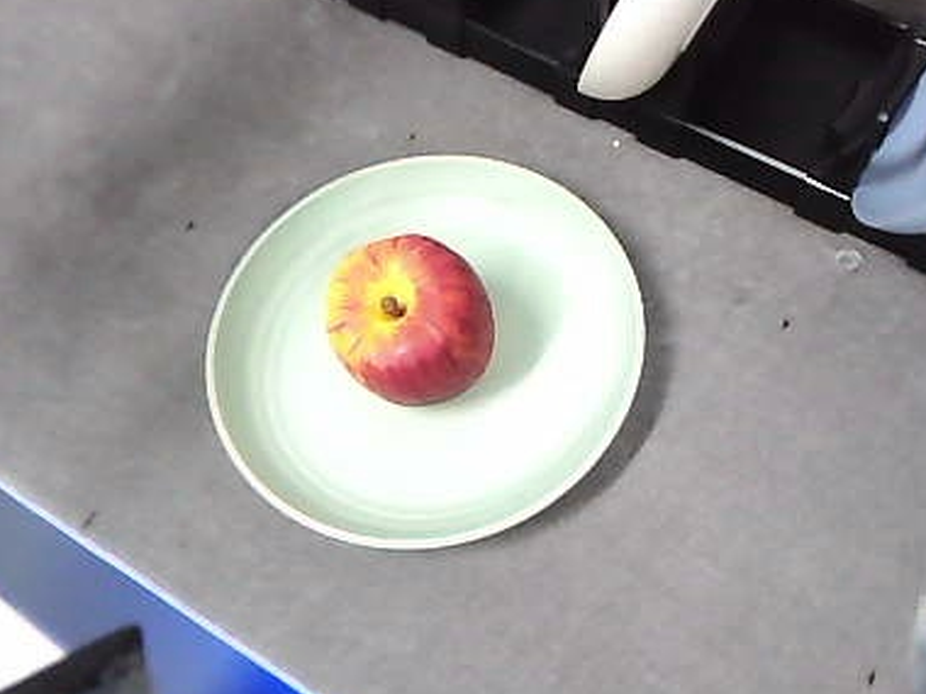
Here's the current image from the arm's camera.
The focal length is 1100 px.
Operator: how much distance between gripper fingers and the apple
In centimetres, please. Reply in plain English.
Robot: 32.4 cm from the fingertips.
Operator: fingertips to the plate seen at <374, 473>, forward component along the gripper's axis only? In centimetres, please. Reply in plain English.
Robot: Approx. 33.5 cm.
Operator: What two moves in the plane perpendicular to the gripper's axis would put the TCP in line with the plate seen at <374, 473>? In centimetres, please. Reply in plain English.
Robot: Shift 7.5 cm left and 11.5 cm down.
